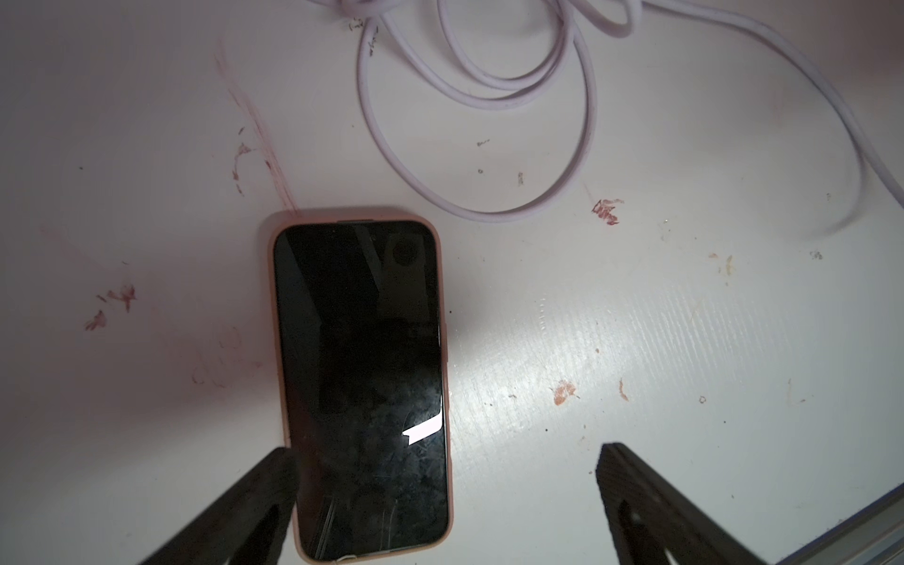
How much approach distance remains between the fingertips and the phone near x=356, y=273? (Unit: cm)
The approach-axis offset between the TCP and the phone near x=356, y=273 is 6.7 cm.
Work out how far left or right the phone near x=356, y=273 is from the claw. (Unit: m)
Lining my fingers up with the phone near x=356, y=273 takes a sideways move of 0.042 m left.
